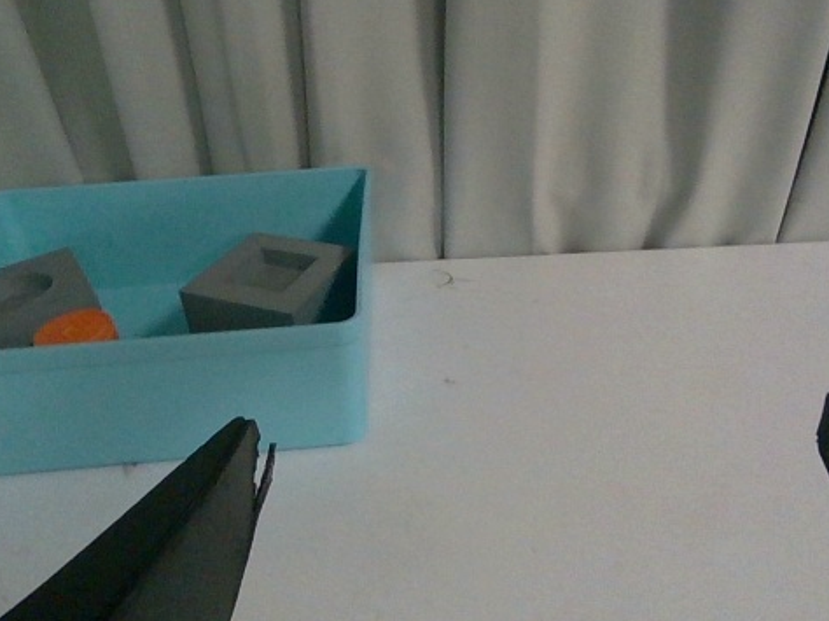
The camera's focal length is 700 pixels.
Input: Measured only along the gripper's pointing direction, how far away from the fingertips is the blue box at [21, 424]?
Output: 9.3 inches.
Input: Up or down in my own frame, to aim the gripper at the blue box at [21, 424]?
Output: Down.
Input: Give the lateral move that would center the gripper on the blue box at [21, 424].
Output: 10.7 inches left.
